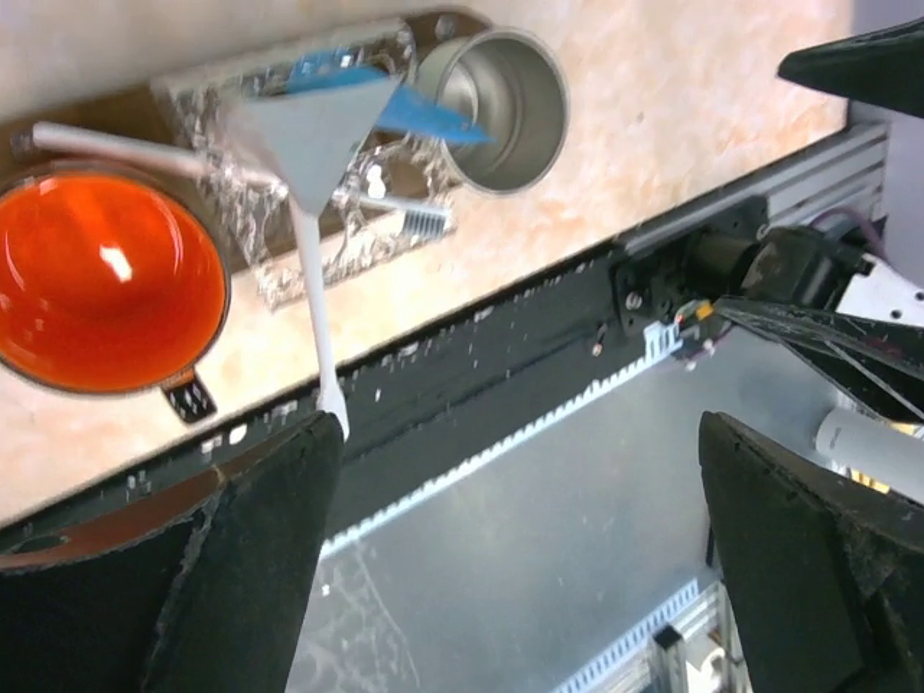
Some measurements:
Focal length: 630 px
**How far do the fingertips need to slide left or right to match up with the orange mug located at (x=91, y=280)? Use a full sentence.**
To line the gripper up with the orange mug located at (x=91, y=280), it needs to move 20.3 cm left.

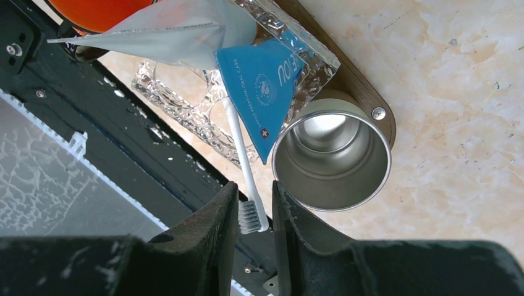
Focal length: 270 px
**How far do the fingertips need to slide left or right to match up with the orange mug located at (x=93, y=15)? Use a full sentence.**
To line the gripper up with the orange mug located at (x=93, y=15), it needs to move 10.2 cm left.

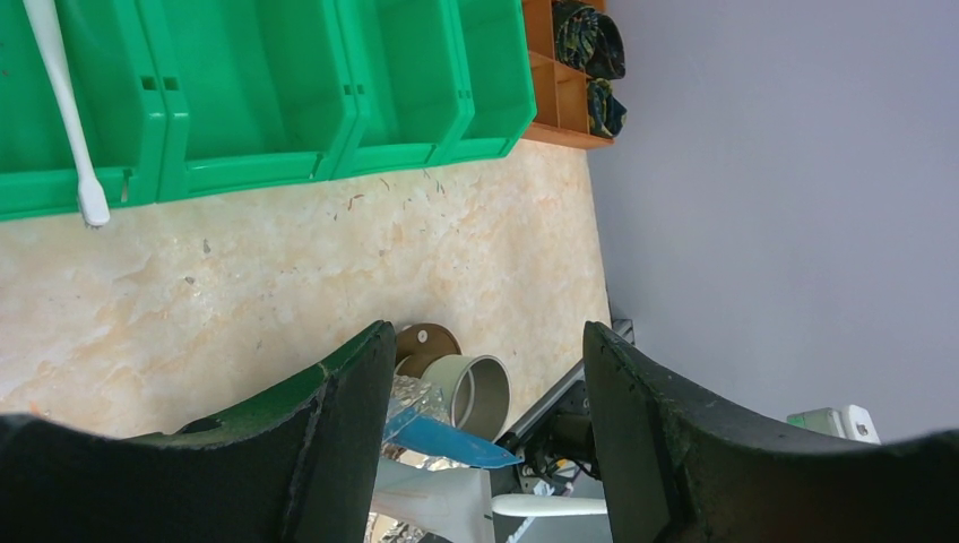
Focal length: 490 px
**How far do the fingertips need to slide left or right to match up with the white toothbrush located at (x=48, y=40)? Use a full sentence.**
To line the gripper up with the white toothbrush located at (x=48, y=40), it needs to move 22.4 cm left.

